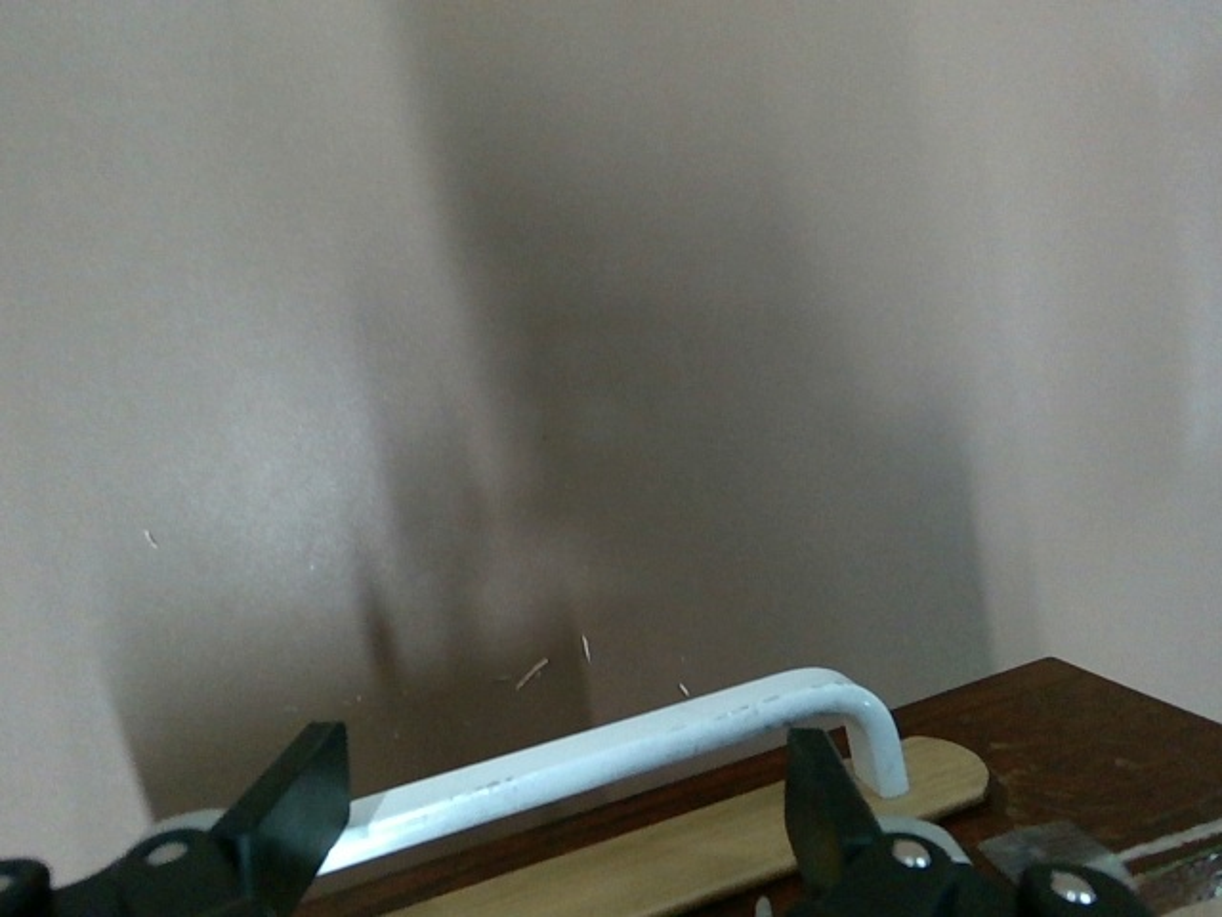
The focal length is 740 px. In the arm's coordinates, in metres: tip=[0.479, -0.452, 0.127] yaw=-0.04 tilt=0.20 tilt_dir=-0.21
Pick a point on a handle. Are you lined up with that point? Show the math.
Handle: at (631, 747)
Where the gripper would land: (570, 746)
Error right in the image ~ 0.011 m
Error up in the image ~ 0.004 m
Image right, in the arm's axes = (cos(yaw), sin(yaw)) = (cos(-0.04), sin(-0.04)) = (0.999, -0.040)
Image up, in the arm's axes = (-sin(yaw), cos(yaw)) = (0.040, 0.999)
Move = error right * image right + error up * image up = 0.011 * (0.999, -0.040) + 0.004 * (0.040, 0.999) = (0.011, 0.004) m
New position = tip + move = (0.479, -0.452) + (0.011, 0.004) = (0.490, -0.448) m
Distance to move = sqrt(0.011**2 + 0.004**2) = 0.012 m
Lined up (within 0.02 m)? 0.012 < 0.02, so yes
